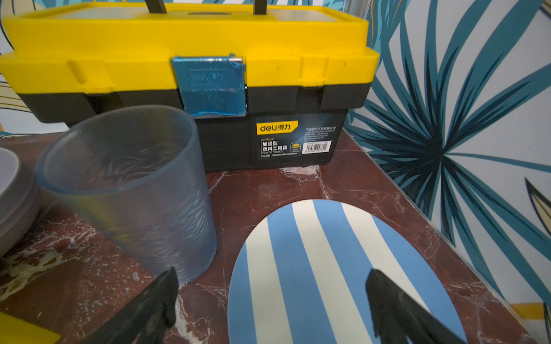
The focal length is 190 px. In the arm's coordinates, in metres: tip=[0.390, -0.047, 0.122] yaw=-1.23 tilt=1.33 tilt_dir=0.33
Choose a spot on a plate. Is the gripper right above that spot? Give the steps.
Plate: at (310, 252)
Going straight down, the gripper lands at: (266, 334)
Gap right in the picture ≈ 0.049 m
Gap up in the picture ≈ 0.066 m
Picture right, in the arm's axes = (cos(yaw), sin(yaw)) = (cos(-1.23), sin(-1.23)) = (0.334, -0.942)
Picture up, in the arm's axes = (-sin(yaw), cos(yaw)) = (0.942, 0.334)
Move = gap right × picture right + gap up × picture up = 0.049 × (0.334, -0.942) + 0.066 × (0.942, 0.334) = (0.079, -0.024) m
Goal = tip + move = (0.390, -0.047) + (0.079, -0.024) = (0.469, -0.071) m
Distance to move = √(0.079² + (-0.024)²) = 0.083 m
Lined up (within 0.02 m)? 0.083 ≥ 0.02, so no
